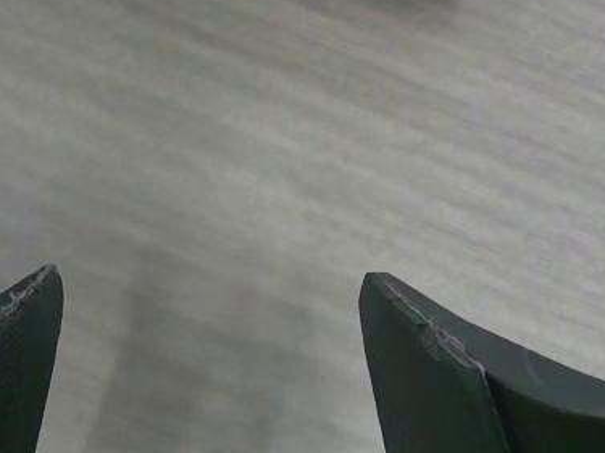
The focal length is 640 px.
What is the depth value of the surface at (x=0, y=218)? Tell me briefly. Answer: Roughly 191 mm from the viewpoint.
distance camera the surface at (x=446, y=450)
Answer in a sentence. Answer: Its depth is about 103 mm.
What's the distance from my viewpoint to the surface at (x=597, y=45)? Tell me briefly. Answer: Depth: 253 mm.
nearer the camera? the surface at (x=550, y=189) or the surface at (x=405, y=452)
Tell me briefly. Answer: Going with the surface at (x=405, y=452).
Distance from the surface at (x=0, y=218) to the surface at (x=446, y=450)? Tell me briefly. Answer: Looks like 151 mm.
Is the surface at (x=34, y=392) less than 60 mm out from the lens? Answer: No.
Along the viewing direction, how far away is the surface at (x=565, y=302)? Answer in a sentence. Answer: I'd estimate 223 mm.
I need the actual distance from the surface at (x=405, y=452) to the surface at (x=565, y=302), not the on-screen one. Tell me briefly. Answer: Approximately 122 mm.
